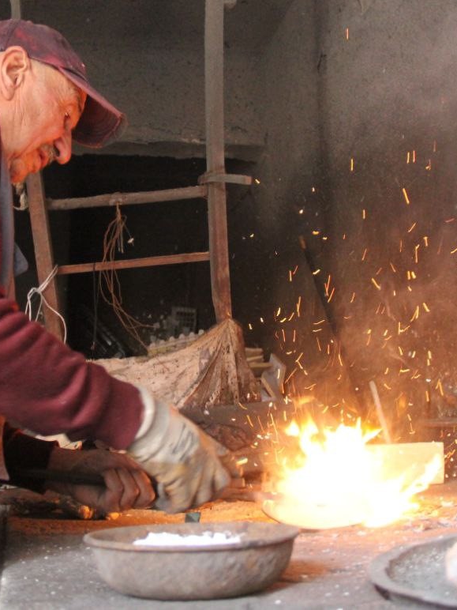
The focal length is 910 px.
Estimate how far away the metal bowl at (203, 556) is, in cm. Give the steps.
Endpoints: (83, 541), (298, 534)
True span: about 36.8 cm
Apparent span = sqrt((298 - 83)^2 + (541 - 534)^2) = 215 px
Distance = focal length * true span / apparent span = 910 * 36.8 / 215 = 155.8 cm
